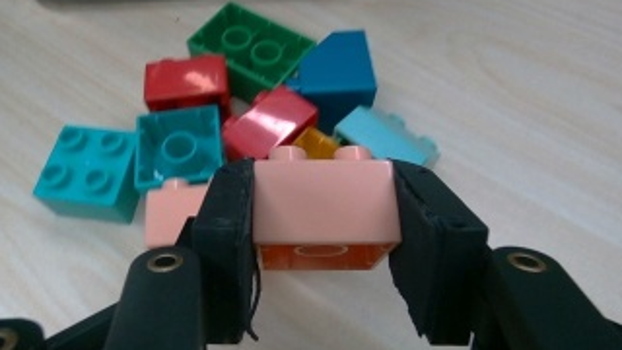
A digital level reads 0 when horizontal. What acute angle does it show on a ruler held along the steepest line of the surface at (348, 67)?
0°

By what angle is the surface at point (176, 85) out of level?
2°

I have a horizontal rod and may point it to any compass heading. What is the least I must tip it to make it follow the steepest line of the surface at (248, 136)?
4°

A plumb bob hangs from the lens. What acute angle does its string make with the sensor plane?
61°

